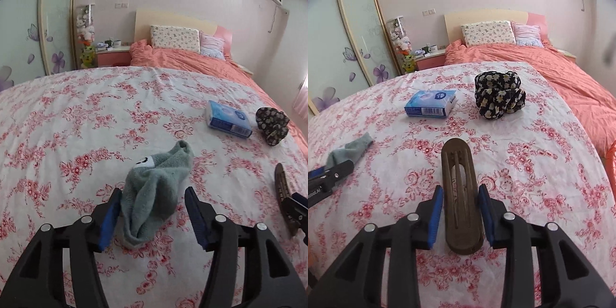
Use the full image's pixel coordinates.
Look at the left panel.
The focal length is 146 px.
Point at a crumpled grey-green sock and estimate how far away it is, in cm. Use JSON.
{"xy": [152, 171], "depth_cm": 10.3}
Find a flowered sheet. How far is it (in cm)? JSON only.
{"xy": [59, 142], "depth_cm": 15.6}
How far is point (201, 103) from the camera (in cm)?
24.2
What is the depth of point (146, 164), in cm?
11.5
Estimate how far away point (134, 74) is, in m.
0.294
